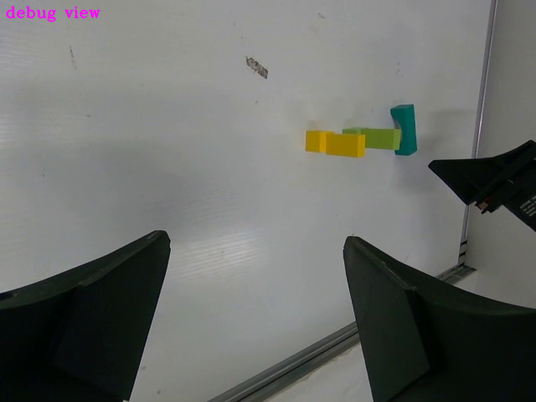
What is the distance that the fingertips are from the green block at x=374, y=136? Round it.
My estimate: 0.32 metres.

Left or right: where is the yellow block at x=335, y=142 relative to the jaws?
It's right for the yellow block at x=335, y=142.

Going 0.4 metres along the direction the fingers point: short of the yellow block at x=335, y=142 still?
no

